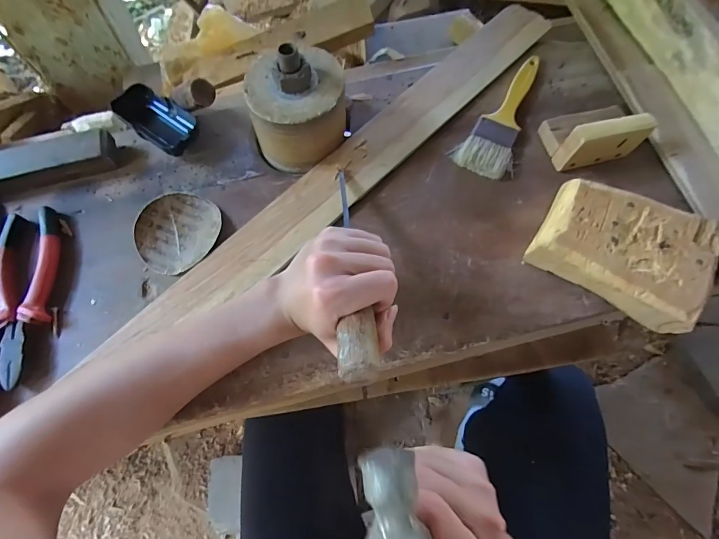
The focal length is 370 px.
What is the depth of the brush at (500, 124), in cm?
41.9
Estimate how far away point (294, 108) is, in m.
0.339
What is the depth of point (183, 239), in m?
0.384
